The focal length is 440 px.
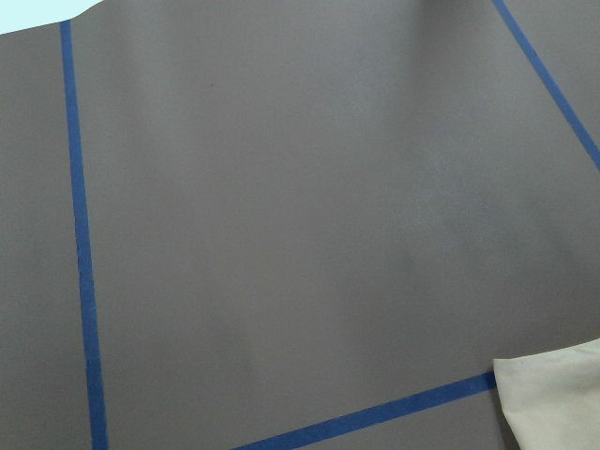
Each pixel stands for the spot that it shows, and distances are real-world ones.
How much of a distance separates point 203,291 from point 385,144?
7.14 inches

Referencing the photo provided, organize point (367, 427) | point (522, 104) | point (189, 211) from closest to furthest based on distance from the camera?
point (367, 427) < point (189, 211) < point (522, 104)

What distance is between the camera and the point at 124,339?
0.967 feet

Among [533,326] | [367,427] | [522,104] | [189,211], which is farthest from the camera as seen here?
[522,104]

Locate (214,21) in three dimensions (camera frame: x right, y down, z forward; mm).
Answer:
(-81, -193, 407)

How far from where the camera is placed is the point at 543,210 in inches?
12.78

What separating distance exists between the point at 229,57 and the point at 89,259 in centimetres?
20.9

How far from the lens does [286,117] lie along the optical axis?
1.191 feet

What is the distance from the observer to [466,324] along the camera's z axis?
11.56 inches

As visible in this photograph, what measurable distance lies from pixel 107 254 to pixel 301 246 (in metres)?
0.142

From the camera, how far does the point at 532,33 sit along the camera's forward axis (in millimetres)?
392

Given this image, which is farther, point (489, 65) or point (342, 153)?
point (489, 65)

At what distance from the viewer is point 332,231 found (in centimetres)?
32.2

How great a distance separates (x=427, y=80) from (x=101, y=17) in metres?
0.307

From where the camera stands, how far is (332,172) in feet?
1.120

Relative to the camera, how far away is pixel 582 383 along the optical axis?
276 mm

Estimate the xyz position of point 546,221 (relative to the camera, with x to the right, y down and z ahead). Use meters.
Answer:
(0.181, -0.004, 0.321)

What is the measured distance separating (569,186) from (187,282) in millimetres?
295

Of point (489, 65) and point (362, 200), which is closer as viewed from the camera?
point (362, 200)

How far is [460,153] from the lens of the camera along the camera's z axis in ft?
1.134

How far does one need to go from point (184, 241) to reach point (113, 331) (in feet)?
0.254

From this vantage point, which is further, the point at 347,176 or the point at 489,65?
the point at 489,65

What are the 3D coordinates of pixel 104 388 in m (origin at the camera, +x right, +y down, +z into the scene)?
(-0.127, 0.105, 0.283)
